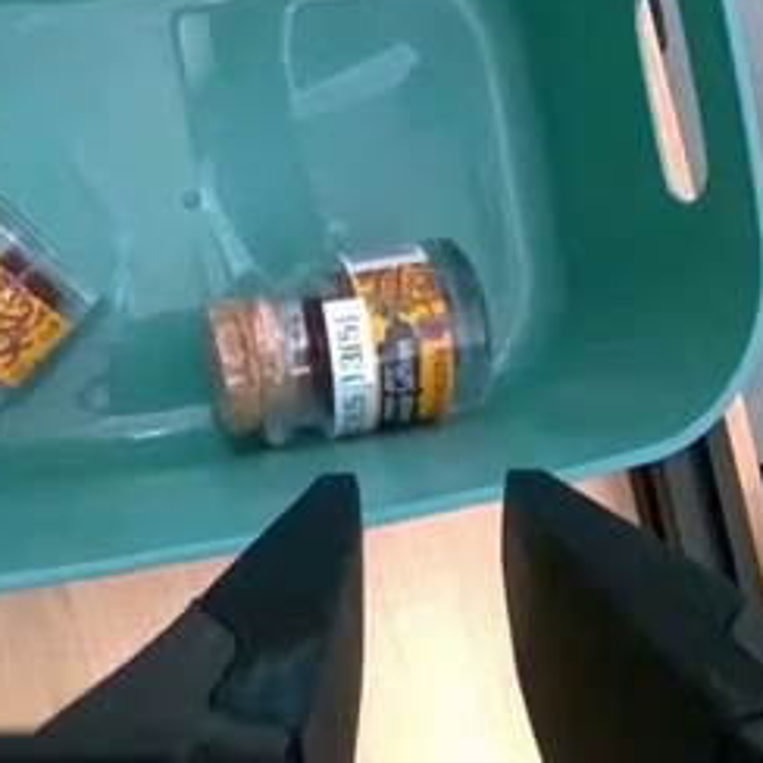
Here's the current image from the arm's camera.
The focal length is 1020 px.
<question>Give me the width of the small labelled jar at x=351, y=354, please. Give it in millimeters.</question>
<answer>about 39 mm</answer>
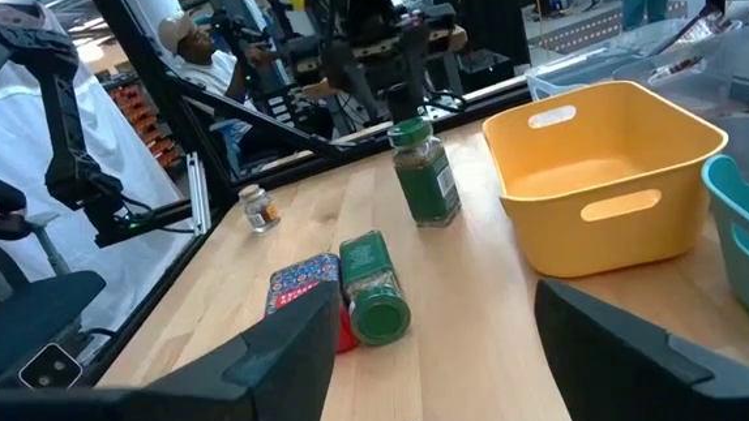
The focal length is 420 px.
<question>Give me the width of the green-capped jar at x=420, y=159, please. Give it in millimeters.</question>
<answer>about 51 mm</answer>
